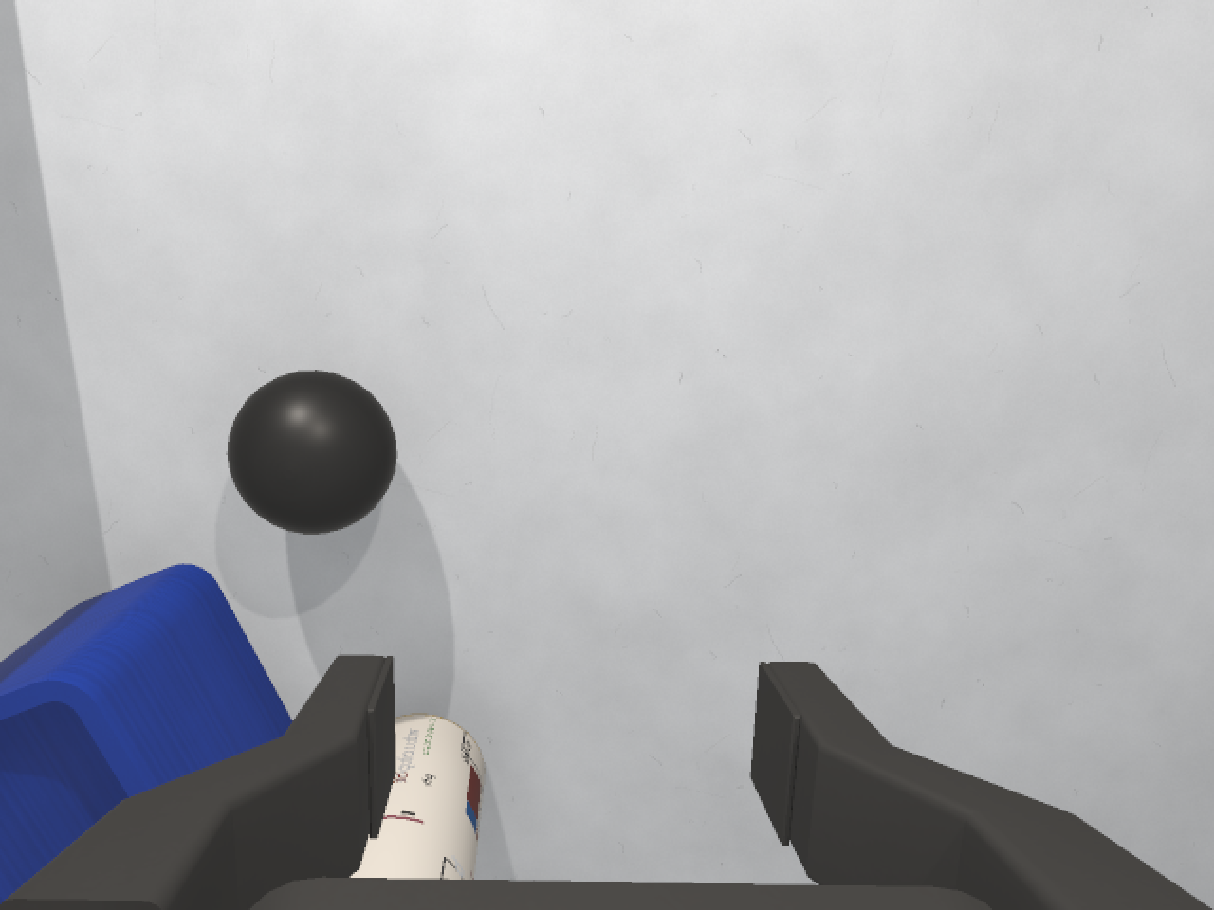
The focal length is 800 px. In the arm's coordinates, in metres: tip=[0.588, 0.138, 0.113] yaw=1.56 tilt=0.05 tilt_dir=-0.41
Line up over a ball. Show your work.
Ball: at (312, 452)
Going straight down, the gripper lands at: (557, 467)
Gap right in the image ≈ -0.078 m
Gap up in the image ≈ 0.017 m
Image right, in the arm's axes = (cos(yaw), sin(yaw)) = (cos(1.56), sin(1.56)) = (0.011, 1.000)
Image up, in the arm's axes = (-sin(yaw), cos(yaw)) = (-1.000, 0.011)
Move = gap right × image right + gap up × image up = -0.078 × (0.011, 1.000) + 0.017 × (-1.000, 0.011) = (-0.018, -0.078) m
New position = tip + move = (0.588, 0.138) + (-0.018, -0.078) = (0.570, 0.060) m
Distance to move = √((-0.018)² + (-0.078)²) = 0.080 m
Lined up to begin with (within 0.02 m)? 0.080 ≥ 0.02, so no
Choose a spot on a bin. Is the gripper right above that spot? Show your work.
Bin: at (135, 698)
Going straight down, the gripper lands at: (557, 467)
Gap right in the image ≈ -0.132 m
Gap up in the image ≈ -0.058 m
Image right, in the arm's axes = (cos(yaw), sin(yaw)) = (cos(1.56), sin(1.56)) = (0.011, 1.000)
Image up, in the arm's axes = (-sin(yaw), cos(yaw)) = (-1.000, 0.011)
Move = gap right × image right + gap up × image up = -0.132 × (0.011, 1.000) + (-0.058) × (-1.000, 0.011) = (0.057, -0.133) m
New position = tip + move = (0.588, 0.138) + (0.057, -0.133) = (0.645, 0.005) m
Distance to move = √(0.057² + (-0.133)²) = 0.145 m
Lined up (within 0.02 m)? 0.145 ≥ 0.02, so no
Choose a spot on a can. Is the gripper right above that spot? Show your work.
Can: at (429, 804)
Going straight down, the gripper lands at: (557, 467)
Gap right in the image ≈ -0.043 m
Gap up in the image ≈ -0.108 m
Image right, in the arm's axes = (cos(yaw), sin(yaw)) = (cos(1.56), sin(1.56)) = (0.011, 1.000)
Image up, in the arm's axes = (-sin(yaw), cos(yaw)) = (-1.000, 0.011)
Move = gap right × image right + gap up × image up = -0.043 × (0.011, 1.000) + (-0.108) × (-1.000, 0.011) = (0.108, -0.044) m
New position = tip + move = (0.588, 0.138) + (0.108, -0.044) = (0.696, 0.094) m
Distance to move = √(0.108² + (-0.044)²) = 0.117 m
Lined up (within 0.02 m)? 0.117 ≥ 0.02, so no
